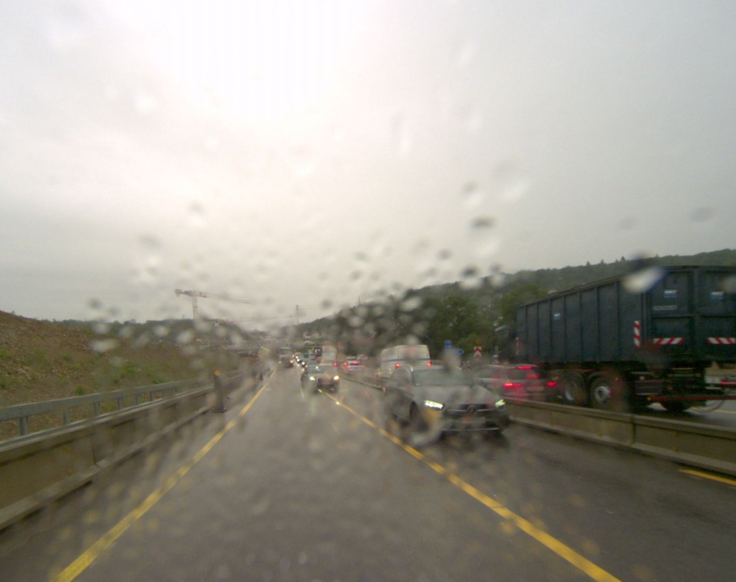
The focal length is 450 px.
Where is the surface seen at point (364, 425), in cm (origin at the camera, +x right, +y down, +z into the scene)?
(-14, 355, 1147)

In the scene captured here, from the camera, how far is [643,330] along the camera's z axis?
40.6ft

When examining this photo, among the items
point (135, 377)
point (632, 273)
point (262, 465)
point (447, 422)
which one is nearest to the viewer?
point (262, 465)

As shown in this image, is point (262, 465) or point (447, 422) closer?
point (262, 465)

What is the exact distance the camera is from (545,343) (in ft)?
54.5

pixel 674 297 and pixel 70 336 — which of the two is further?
pixel 70 336

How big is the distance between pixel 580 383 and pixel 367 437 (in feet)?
26.3

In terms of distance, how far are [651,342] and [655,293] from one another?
1182mm

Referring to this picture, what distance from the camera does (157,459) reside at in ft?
24.6

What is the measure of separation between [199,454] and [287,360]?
68.1 meters

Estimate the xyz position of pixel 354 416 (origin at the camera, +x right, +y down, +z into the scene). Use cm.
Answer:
(-49, 389, 1350)

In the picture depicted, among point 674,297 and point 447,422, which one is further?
point 674,297

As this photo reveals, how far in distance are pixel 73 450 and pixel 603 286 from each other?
45.3 ft

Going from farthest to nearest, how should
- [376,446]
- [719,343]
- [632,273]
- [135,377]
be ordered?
[135,377], [632,273], [719,343], [376,446]

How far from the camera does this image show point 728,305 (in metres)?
11.8

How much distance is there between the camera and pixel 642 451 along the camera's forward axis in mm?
7280

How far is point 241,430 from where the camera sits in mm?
10853

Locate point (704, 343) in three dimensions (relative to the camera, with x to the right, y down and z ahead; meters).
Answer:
(7.59, 1.35, 11.52)

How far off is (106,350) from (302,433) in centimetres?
2298

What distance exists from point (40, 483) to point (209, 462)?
10.3 ft

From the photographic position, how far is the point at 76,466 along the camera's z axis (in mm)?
5229

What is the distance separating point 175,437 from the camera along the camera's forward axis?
32.9 ft

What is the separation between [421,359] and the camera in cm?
2509
